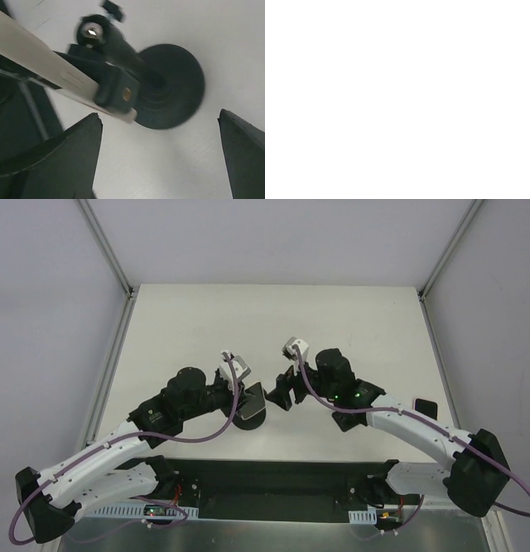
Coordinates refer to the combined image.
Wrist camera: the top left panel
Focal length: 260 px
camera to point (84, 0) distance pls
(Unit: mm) 412 mm.
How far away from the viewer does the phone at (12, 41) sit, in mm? 100 mm.
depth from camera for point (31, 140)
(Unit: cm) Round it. 38 cm.
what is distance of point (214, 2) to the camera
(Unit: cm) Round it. 33 cm.
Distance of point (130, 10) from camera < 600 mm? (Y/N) Y.
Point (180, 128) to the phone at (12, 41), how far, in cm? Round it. 25 cm.
